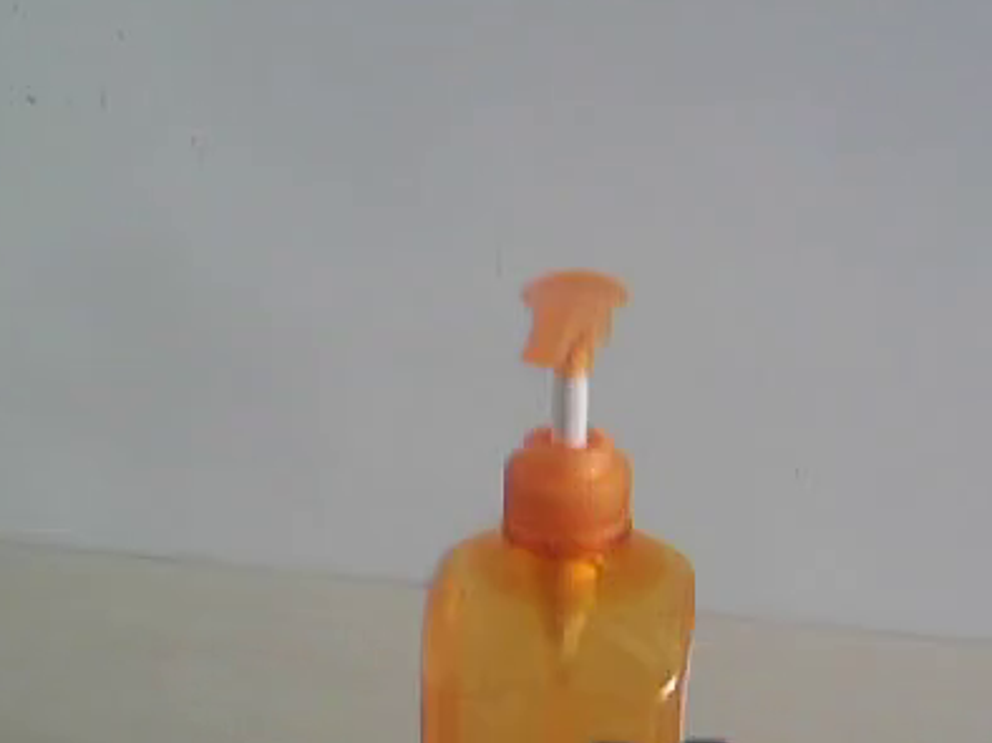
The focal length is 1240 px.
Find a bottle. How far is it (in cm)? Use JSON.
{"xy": [560, 613], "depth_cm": 33.6}
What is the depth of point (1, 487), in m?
0.778
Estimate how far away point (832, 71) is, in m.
0.603
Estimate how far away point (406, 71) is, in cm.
63.4
